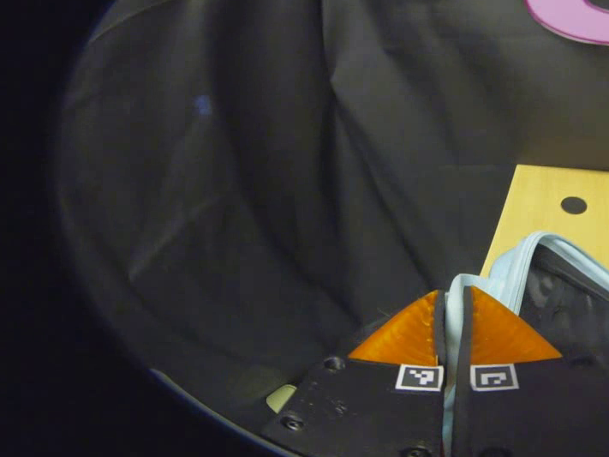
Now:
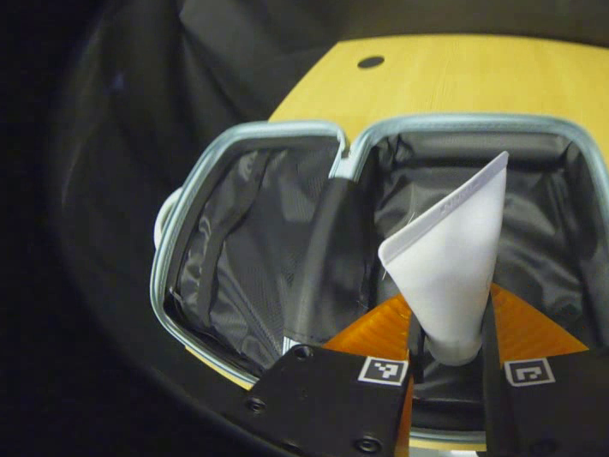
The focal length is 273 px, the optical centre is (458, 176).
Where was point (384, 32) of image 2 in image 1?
[570, 164]
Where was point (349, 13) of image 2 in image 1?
[548, 140]
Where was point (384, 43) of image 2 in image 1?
[571, 177]
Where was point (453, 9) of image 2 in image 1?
out of view
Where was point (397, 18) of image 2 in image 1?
[594, 154]
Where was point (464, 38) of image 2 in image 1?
out of view
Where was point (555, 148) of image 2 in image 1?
out of view
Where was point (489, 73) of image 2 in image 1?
out of view
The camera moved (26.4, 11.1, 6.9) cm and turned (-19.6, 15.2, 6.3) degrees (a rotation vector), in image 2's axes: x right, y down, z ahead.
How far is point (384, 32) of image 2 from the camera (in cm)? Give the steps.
Same point in image 1: (570, 164)
Lens distortion: too large to triangulate
Estimated depth ≈ 52.2 cm
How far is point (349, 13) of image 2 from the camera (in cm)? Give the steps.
Same point in image 1: (548, 140)
Lens distortion: too large to triangulate
Estimated depth ≈ 46.5 cm
